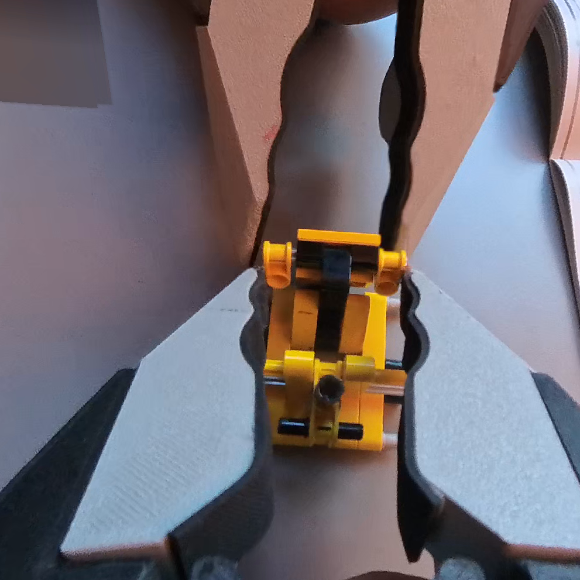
### What's the depth of pixel [374, 208] in this frame? (Unit: mm)
189 millimetres

### Report the point-to-point distance between pixel [48, 305] and pixel [555, 126]. (Unit: mm)
211 millimetres

### Which has more distance from the camera: pixel [287, 195] or pixel [317, 347]?
Pixel [287, 195]

### Pixel [10, 181] — depth? (Unit: mm)
191 millimetres

### Could you estimate how far pixel [571, 327] is from the camera? (Unit: mm)
171 millimetres

### Please compute the straight-line distance between pixel [287, 195] and pixel [374, 208]. (Unit: mm)
35 millimetres

